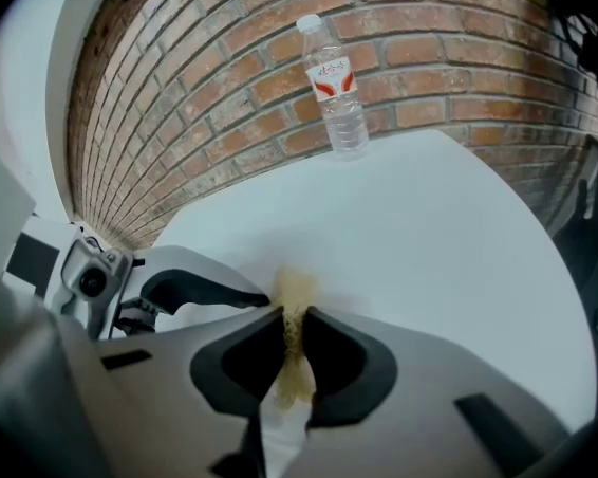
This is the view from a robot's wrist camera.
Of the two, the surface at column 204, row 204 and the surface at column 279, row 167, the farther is the surface at column 204, row 204.
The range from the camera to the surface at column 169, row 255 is 10 cm.
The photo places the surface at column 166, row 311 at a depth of 11 cm.
